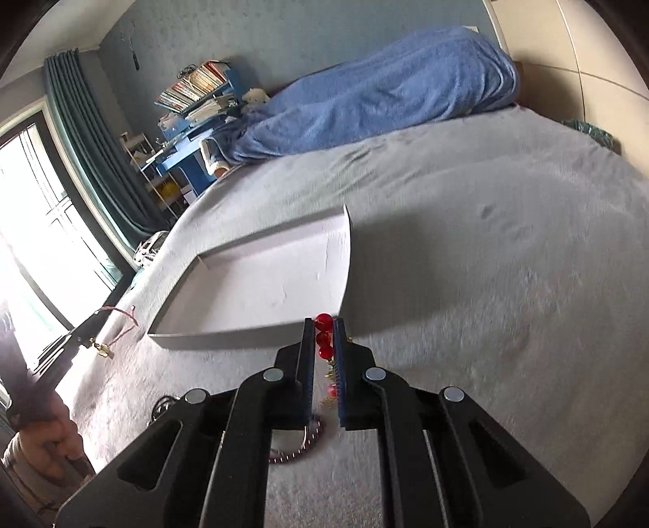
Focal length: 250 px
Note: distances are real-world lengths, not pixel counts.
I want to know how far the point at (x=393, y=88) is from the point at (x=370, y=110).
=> 146 mm.
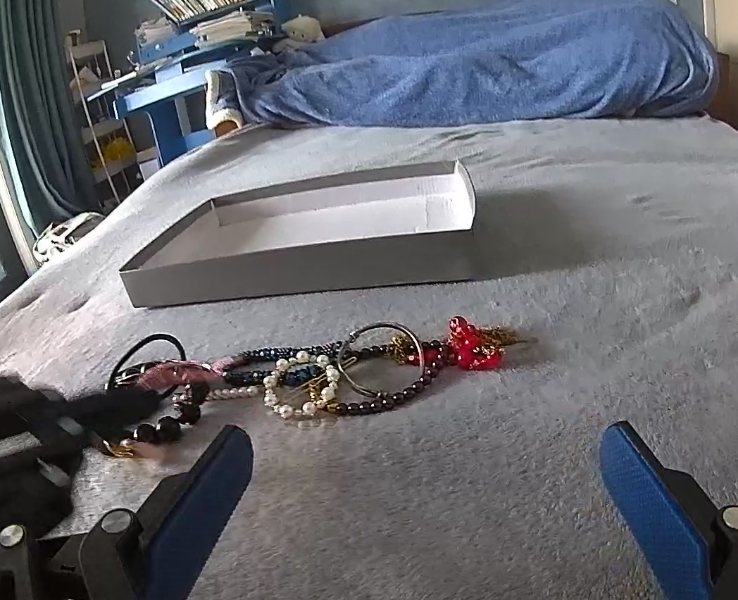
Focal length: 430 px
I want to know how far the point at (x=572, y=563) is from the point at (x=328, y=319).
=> 202 mm.
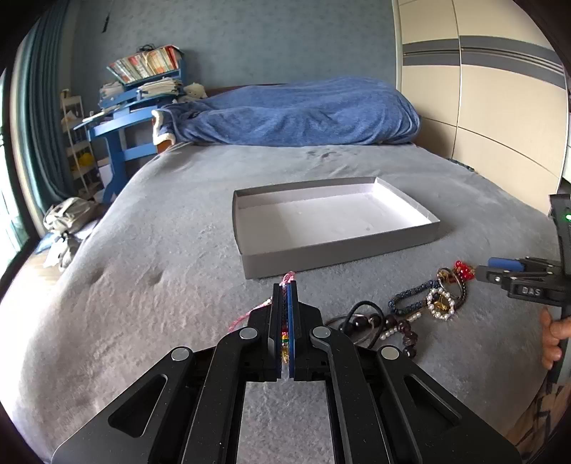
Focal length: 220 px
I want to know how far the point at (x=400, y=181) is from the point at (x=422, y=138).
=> 1482 mm.
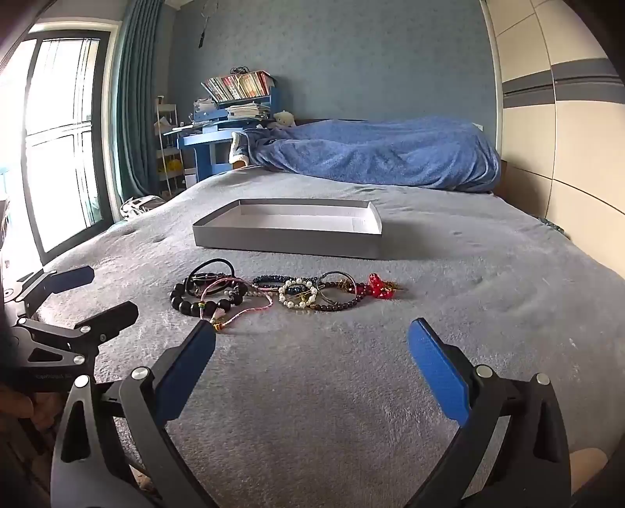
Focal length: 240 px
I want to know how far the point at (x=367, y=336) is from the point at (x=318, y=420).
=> 88 mm.
